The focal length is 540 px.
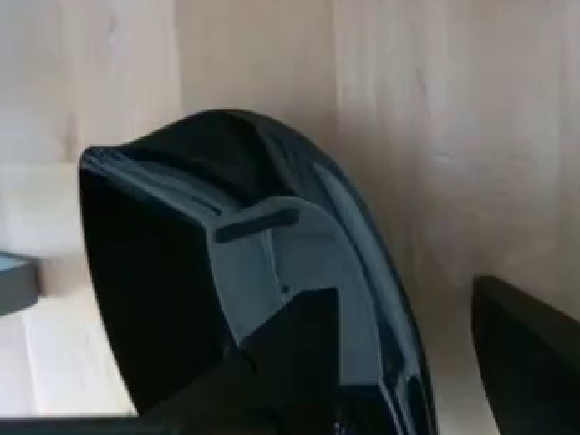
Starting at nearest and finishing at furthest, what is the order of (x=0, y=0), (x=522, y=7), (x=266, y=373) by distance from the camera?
(x=266, y=373), (x=522, y=7), (x=0, y=0)

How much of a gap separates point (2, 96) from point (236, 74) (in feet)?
0.329

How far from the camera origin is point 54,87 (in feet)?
0.564

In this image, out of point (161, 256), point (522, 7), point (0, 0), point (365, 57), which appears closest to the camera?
point (522, 7)

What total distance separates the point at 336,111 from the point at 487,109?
33mm

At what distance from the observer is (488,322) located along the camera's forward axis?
0.300 feet

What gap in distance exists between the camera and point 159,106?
14.8cm

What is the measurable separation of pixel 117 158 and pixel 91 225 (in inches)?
0.90

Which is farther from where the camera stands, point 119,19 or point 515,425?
point 119,19

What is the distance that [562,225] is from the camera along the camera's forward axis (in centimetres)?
9.2

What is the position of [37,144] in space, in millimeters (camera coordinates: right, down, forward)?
(-80, -24, 182)

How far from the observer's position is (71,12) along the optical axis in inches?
6.33

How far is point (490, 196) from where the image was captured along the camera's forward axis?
3.89 inches

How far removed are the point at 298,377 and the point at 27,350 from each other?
0.565ft

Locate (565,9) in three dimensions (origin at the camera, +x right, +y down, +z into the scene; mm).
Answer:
(47, -35, 85)

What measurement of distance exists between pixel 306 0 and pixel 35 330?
154 millimetres

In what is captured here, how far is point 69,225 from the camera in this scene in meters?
0.180

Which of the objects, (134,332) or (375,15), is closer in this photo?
(375,15)

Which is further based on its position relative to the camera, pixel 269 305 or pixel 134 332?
pixel 134 332

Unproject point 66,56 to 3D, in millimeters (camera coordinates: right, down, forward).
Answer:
(-66, -48, 166)

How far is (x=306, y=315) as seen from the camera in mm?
88

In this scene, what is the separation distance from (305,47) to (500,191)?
5.3 cm

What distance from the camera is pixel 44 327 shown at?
7.86 inches
